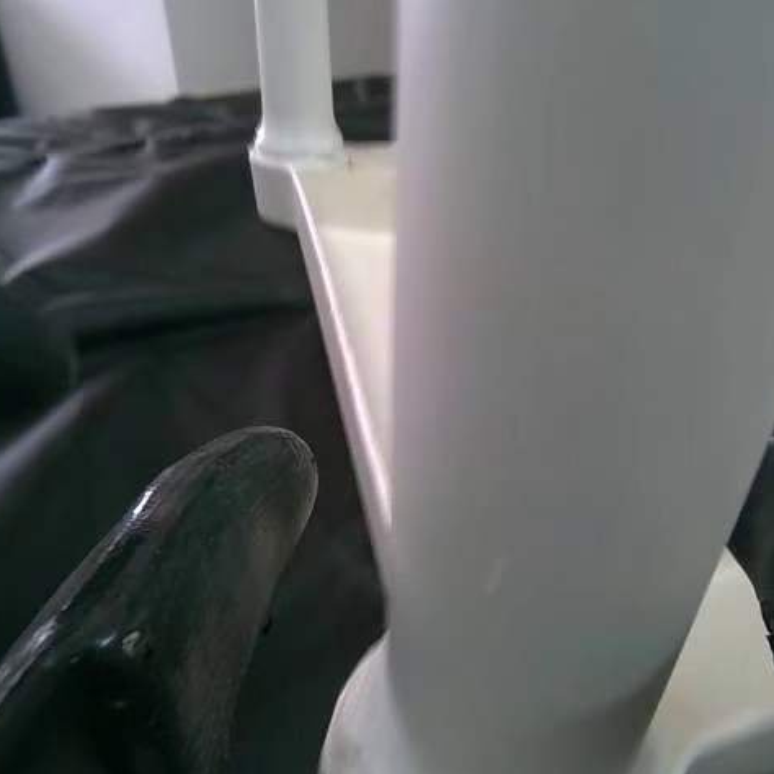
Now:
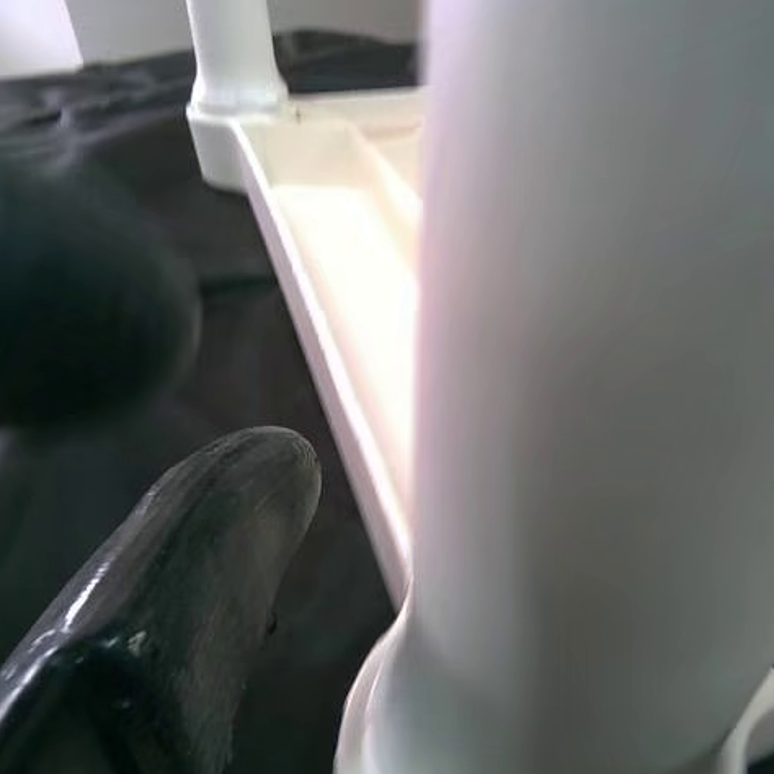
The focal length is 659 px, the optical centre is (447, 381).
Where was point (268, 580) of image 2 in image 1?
on the gripper
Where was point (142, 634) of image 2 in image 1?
on the gripper
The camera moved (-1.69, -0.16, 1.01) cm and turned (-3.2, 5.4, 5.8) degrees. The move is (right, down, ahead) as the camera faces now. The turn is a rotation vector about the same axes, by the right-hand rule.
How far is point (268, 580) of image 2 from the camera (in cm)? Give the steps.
Same point in image 1: it moves with the camera, so can't triangulate
Estimated depth ≈ 8.2 cm
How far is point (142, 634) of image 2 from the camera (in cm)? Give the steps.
Same point in image 1: it moves with the camera, so can't triangulate
Estimated depth ≈ 5.7 cm
